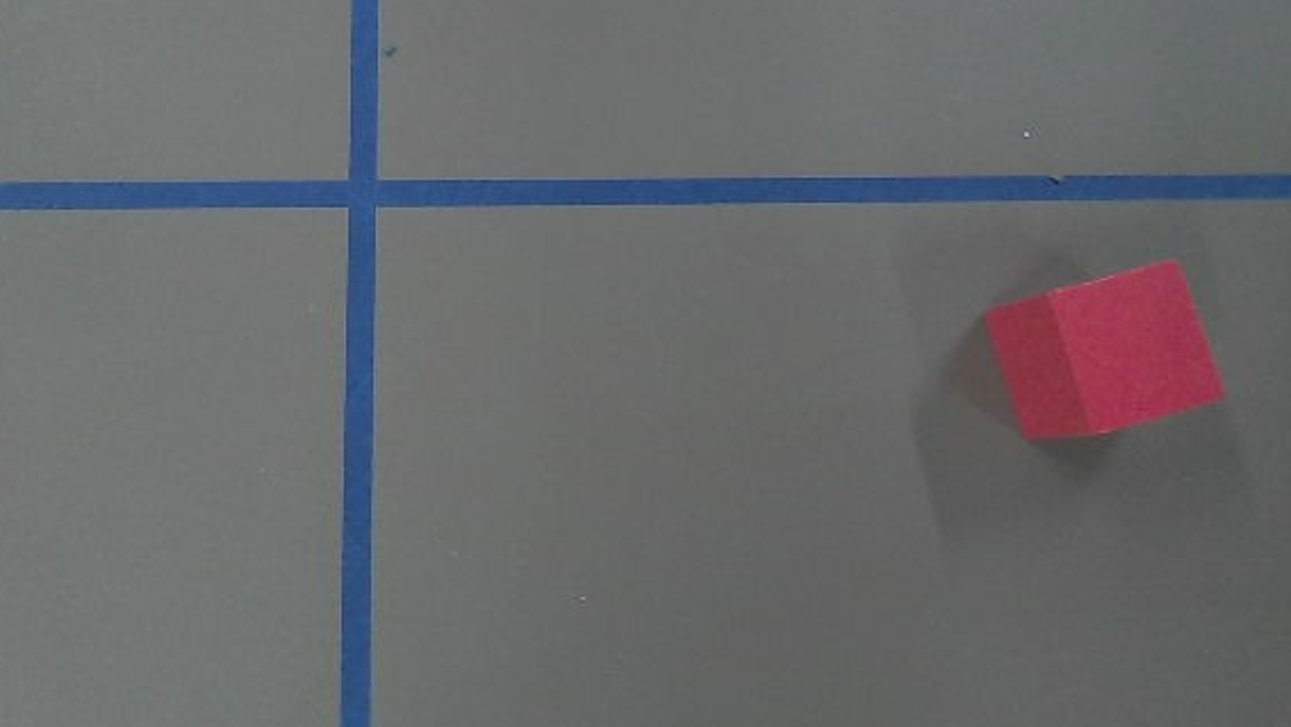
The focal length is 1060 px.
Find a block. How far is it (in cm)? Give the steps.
Location: (1107, 354)
Edge pixels: (1007, 384), (1201, 325)
Size in the image = sqrt((1201 - 1007)^2 + (384 - 325)^2) = 203 px
Physical size: about 6.8 cm
Depth = focal length * physical size / size in the image = 1060 * 6.8 / 203 = 35.5 cm
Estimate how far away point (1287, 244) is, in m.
0.418
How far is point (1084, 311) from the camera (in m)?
0.354
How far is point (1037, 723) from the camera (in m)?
0.380
